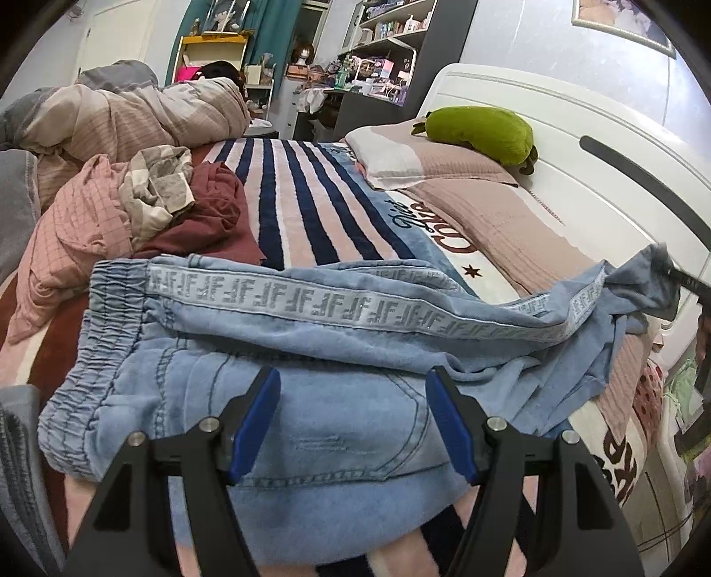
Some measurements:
Looking through the camera, the spot at (321, 128) is about 176.5 centimeters away.
In camera coordinates, the spot at (486, 123) has a depth of 62.5 centimeters.
Measured from the camera, the spot at (320, 481) is 12.1 centimeters away.
From the lens, the spot at (285, 98) is about 212.4 centimeters away.
Looking at the spot at (309, 434) and the spot at (435, 228), what sits nearer the lens is the spot at (309, 434).
By my estimate, the spot at (254, 107) is 193.3 centimeters from the camera.
